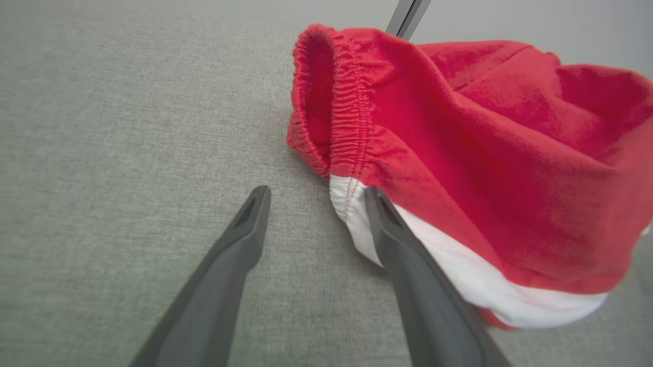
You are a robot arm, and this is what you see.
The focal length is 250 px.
Query: how far away is the surface at 391,340 from the surface at 265,51
A rough figure will do.
Result: 23 cm
Query: Farther one, the surface at 599,242 or the surface at 265,51?
Result: The surface at 265,51
Query: What's the distance to the surface at 384,143 from the camera position? A rough figure will do.
Result: 11 cm
Query: The surface at 576,262 and the surface at 384,143: distance? A rough figure will do.
Result: 10 cm
Query: Depth check: is the surface at 451,52 in front of the surface at 391,340 from the camera's point of view? Yes or no?
Result: No
